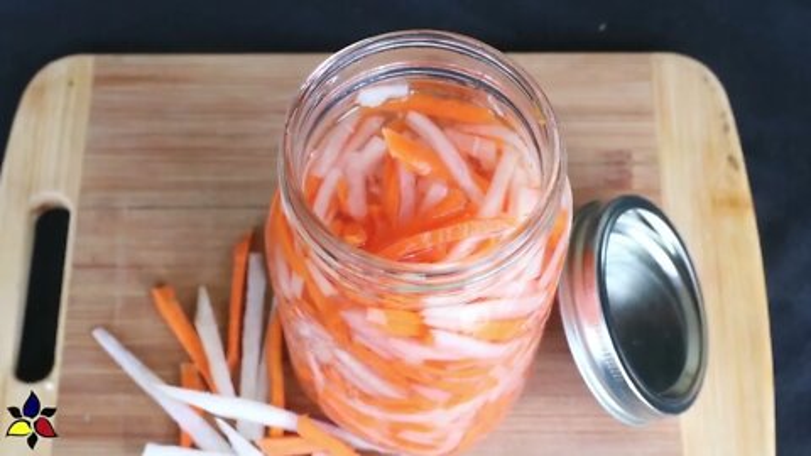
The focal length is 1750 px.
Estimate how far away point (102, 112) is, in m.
0.709
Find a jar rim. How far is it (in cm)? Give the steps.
Pixel: (402, 269)
Edge pixels: (281, 191), (561, 144)
Apparent span = sqrt((561 - 281)^2 + (191 - 144)^2) = 284 px
Physical span ≈ 9.2 cm
Depth = focal length * physical span / apparent span = 1750 * 9.2 / 284 = 56.7 cm
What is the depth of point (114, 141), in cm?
70.6
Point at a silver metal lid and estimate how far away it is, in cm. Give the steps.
Pixel: (634, 311)
Edge pixels: (612, 200), (654, 418)
Apparent span = sqrt((654 - 612)^2 + (418 - 200)^2) = 222 px
Physical span ≈ 8.5 cm
Depth = focal length * physical span / apparent span = 1750 * 8.5 / 222 = 67.0 cm
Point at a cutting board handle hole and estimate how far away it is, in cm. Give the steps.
Pixel: (43, 296)
Edge pixels: (32, 382), (54, 208)
Apparent span = sqrt((54 - 32)^2 + (382 - 208)^2) = 175 px
Physical span ≈ 7.2 cm
Depth = focal length * physical span / apparent span = 1750 * 7.2 / 175 = 72.0 cm
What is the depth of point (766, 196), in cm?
75.8
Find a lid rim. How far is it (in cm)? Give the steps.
Pixel: (600, 320)
Edge pixels: (595, 201), (644, 423)
Apparent span = sqrt((644 - 595)^2 + (423 - 201)^2) = 227 px
Physical span ≈ 8.5 cm
Depth = focal length * physical span / apparent span = 1750 * 8.5 / 227 = 65.5 cm
